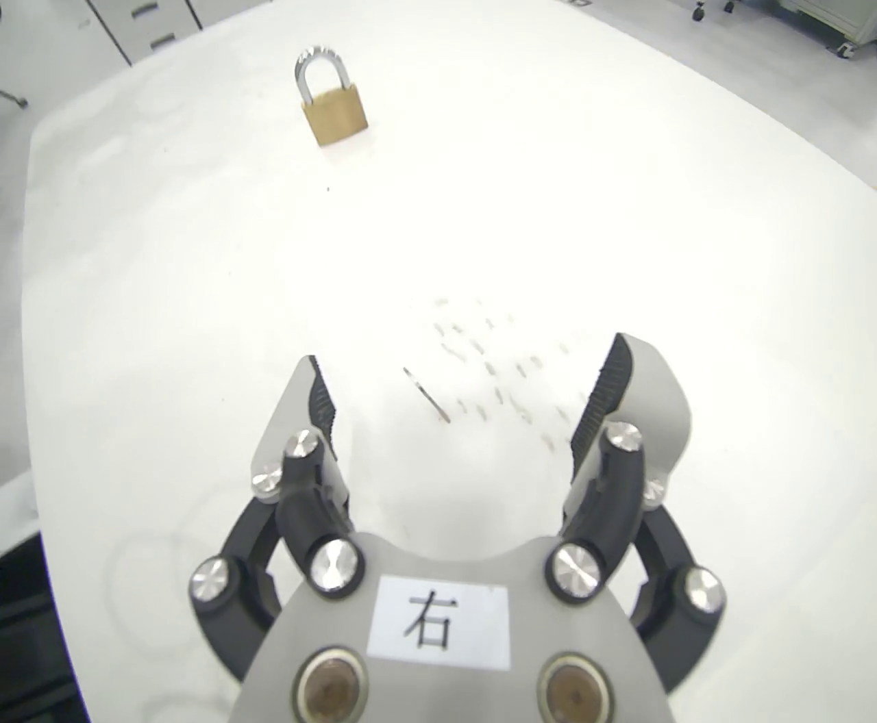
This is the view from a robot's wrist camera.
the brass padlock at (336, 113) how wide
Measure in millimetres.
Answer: 39mm
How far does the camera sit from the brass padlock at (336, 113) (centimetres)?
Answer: 25.3cm
